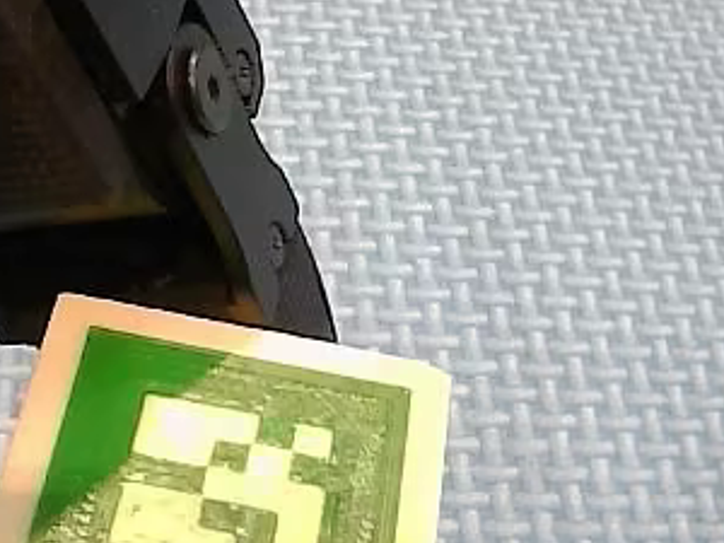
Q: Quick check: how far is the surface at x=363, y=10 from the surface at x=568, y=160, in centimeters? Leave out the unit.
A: 4.3
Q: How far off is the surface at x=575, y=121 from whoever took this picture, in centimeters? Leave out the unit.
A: 23.6
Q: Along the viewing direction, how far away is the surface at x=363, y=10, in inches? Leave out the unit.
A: 9.8
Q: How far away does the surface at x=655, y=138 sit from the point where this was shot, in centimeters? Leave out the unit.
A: 23.7
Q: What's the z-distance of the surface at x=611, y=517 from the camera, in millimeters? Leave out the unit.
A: 178
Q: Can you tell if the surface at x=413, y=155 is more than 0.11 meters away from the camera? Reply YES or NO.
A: YES.
